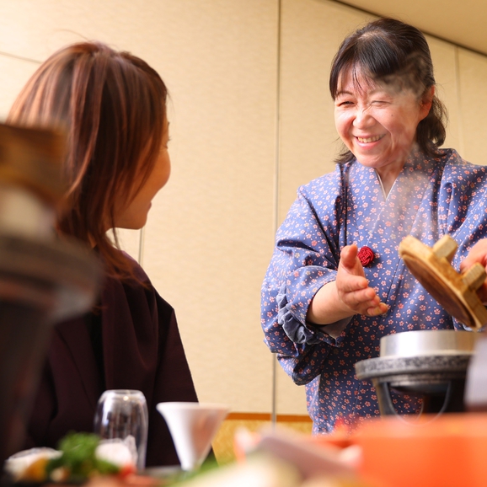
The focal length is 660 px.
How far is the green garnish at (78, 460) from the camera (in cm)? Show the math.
Edge pixels: (45, 469), (120, 469)
True size ~ 6.1 cm
Size in the image = 120 - 45 = 75 px
Depth = focal length * true size / size in the image = 660 * 6.1 / 75 = 53.7 cm
